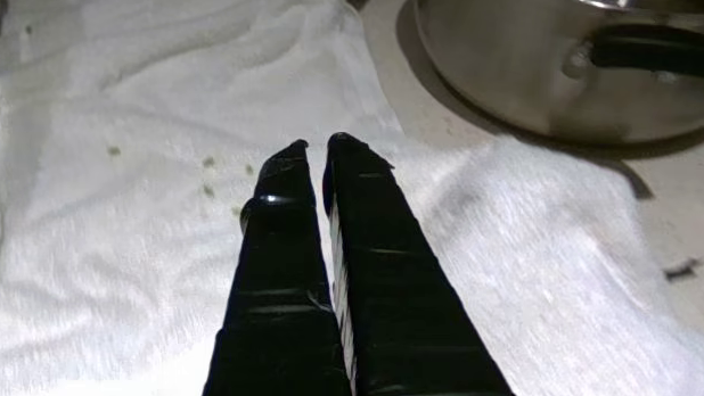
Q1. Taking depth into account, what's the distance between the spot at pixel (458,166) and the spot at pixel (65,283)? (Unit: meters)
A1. 0.222 m

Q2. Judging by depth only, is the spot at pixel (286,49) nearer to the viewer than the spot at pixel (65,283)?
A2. No

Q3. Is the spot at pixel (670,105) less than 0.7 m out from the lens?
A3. Yes

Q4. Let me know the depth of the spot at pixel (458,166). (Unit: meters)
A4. 0.414 m

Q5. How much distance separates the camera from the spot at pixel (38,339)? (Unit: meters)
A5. 0.356 m

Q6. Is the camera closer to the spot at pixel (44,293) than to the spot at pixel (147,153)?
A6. Yes

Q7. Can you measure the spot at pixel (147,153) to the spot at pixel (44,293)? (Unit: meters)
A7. 0.120 m

